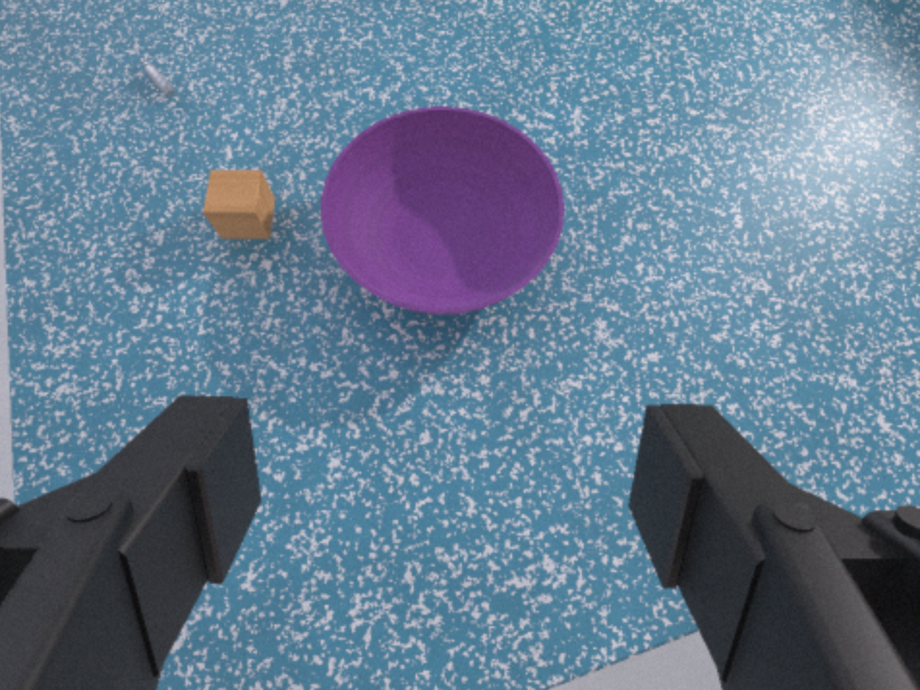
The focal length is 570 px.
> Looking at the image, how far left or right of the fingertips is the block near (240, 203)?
The TCP must translate sideways to align with the block near (240, 203), by 134 mm left.
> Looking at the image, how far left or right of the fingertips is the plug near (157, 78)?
The TCP must translate sideways to align with the plug near (157, 78), by 221 mm left.
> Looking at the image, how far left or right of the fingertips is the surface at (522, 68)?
The TCP must translate sideways to align with the surface at (522, 68), by 56 mm right.
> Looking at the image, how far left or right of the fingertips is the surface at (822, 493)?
The TCP must translate sideways to align with the surface at (822, 493), by 217 mm right.
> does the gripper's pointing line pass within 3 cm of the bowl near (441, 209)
yes
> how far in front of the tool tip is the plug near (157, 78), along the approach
In the pointing direction, the distance still to close between the jaws and the plug near (157, 78) is 384 mm.
